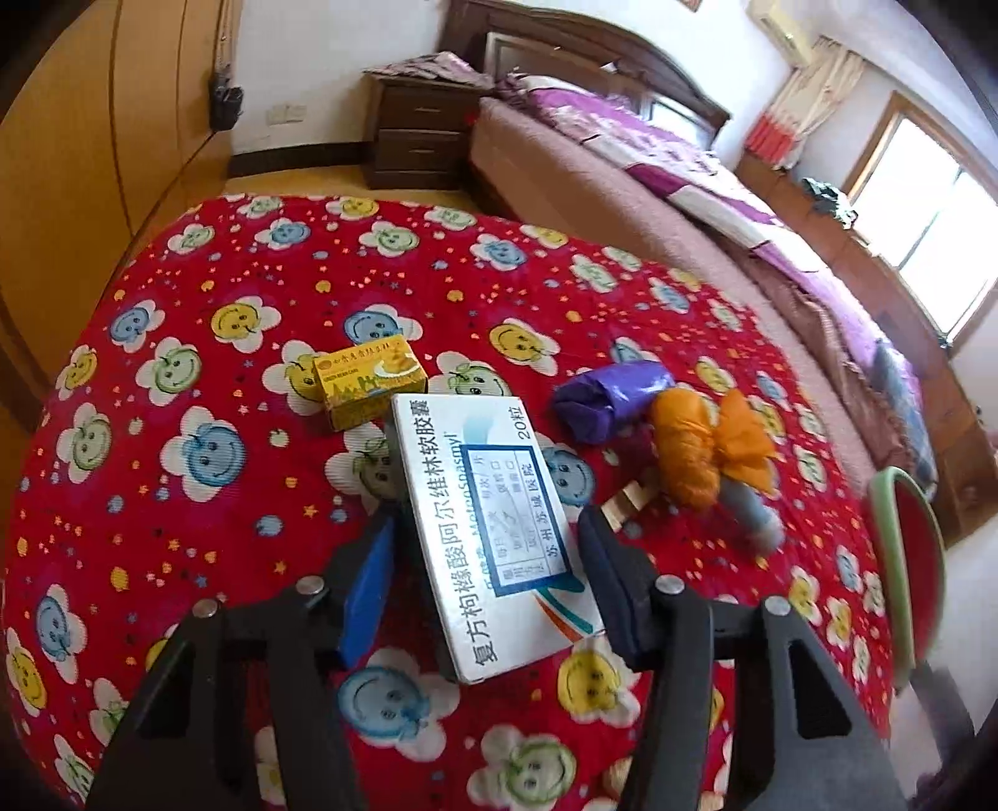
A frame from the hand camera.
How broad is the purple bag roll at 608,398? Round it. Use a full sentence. Edge to edge, the purple bag roll at 608,398 spans 1 inch.
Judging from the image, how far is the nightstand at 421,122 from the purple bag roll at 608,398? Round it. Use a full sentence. Going straight from the nightstand at 421,122 to the purple bag roll at 608,398 covers 62 inches.
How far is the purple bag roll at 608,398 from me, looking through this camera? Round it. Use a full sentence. The range from the camera to the purple bag roll at 608,398 is 6 inches.
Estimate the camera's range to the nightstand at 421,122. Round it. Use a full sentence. Looking through the camera, the nightstand at 421,122 is about 47 inches away.
